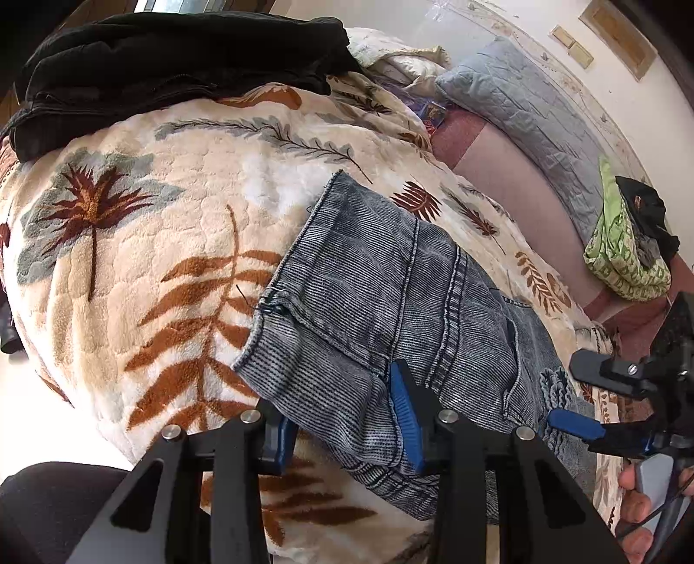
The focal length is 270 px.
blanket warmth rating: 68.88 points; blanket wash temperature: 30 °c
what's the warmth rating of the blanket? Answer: 68.88 points
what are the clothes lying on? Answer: a cream blanket with a leaf pattern
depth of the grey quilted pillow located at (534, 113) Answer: 41.6 centimeters
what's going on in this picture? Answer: a gripper with blue-padded jaws is at a grey denim garment on a leaf-patterned blanket, with another gripper off to the right and a dark folded garment further back.
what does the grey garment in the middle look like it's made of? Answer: denim
